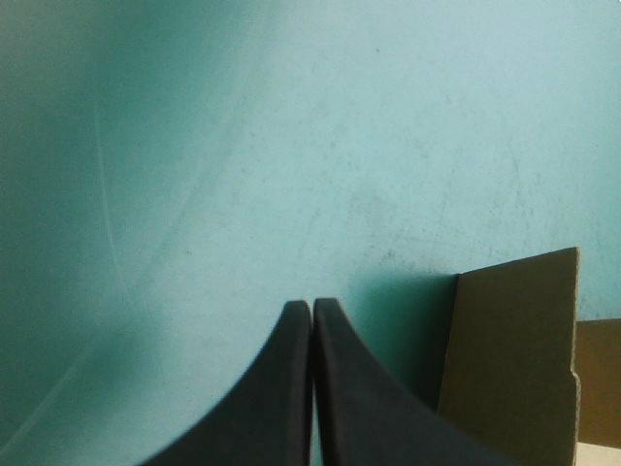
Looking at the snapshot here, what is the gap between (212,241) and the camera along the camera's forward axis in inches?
10.32

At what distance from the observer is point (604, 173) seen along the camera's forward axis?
44.5 cm

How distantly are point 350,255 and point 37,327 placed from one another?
0.564ft

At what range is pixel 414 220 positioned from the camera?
331mm

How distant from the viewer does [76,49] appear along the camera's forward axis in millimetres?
251

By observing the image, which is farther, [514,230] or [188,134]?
[514,230]

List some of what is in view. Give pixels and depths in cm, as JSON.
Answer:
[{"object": "bare teal-green cover", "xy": [292, 146], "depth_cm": 29.9}, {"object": "box", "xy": [509, 360], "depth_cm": 26.0}]

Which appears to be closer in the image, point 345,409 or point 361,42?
point 345,409

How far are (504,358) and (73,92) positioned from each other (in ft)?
0.877

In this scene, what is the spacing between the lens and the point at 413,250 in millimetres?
325

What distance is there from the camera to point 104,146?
0.247m

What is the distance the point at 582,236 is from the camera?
41.1 centimetres

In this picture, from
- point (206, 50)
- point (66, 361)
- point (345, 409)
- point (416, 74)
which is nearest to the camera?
point (345, 409)

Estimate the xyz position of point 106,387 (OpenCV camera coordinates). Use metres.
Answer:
(-0.093, 0.083, 0.225)

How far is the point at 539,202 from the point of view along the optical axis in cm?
39.4

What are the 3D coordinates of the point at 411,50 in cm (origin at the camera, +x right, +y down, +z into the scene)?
(8.0, -12.0, 36.5)

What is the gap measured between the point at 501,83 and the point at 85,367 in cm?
36.7

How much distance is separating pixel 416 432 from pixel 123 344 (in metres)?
0.199
